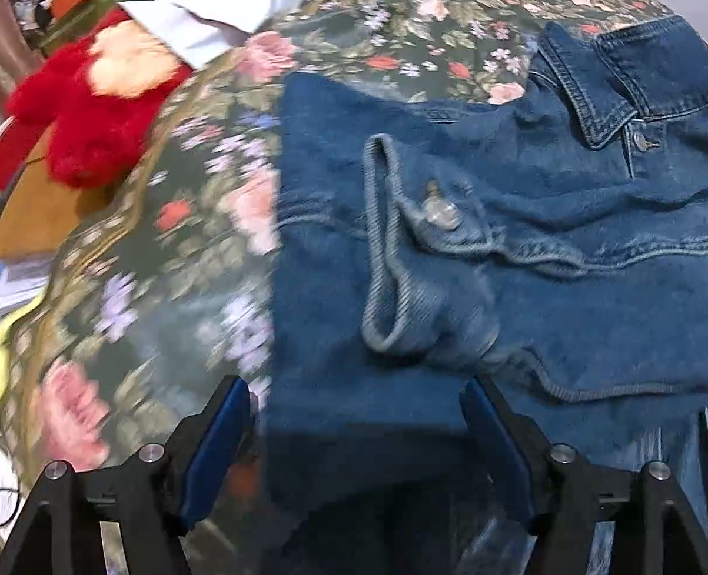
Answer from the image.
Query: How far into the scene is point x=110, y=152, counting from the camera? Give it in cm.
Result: I'd say 25.2 centimeters.
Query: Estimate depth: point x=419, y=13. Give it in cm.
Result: Depth: 24.6 centimeters.
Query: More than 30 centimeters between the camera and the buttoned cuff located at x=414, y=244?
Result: nope
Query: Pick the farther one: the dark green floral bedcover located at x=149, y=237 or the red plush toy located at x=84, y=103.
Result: the red plush toy
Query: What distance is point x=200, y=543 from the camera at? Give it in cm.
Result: That's 10.7 centimeters.
